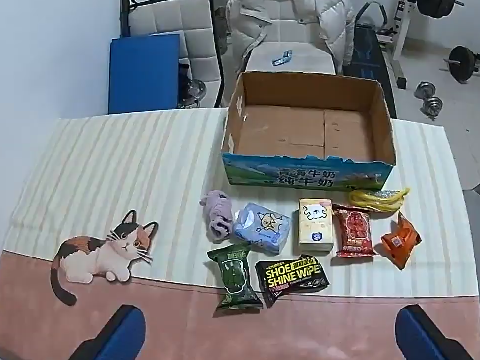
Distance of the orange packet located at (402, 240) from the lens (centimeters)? 54.9cm
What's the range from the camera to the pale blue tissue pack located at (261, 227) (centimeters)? 57.4cm
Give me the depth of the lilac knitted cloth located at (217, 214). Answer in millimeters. 579mm
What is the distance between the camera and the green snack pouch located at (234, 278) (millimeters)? 530mm
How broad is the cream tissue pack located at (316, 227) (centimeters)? 6.6cm
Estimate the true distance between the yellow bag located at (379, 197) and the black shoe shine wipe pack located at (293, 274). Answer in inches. 9.4in
